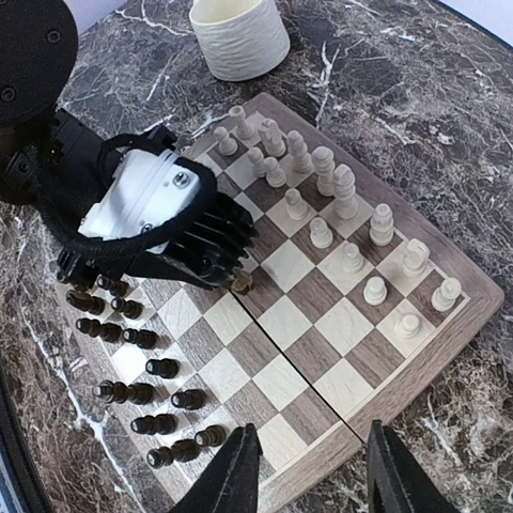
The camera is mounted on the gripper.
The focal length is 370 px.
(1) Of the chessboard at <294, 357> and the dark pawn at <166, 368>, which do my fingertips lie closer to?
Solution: Nearer: the chessboard
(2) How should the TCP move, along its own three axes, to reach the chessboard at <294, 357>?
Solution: Left: 0.013 m / down: 0.081 m / forward: 0.130 m
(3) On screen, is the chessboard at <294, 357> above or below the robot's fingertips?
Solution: Above
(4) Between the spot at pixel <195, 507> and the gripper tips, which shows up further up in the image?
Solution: The gripper tips
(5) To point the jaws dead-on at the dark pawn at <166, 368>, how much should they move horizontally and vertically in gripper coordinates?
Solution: Left: 0.107 m / down: 0.091 m
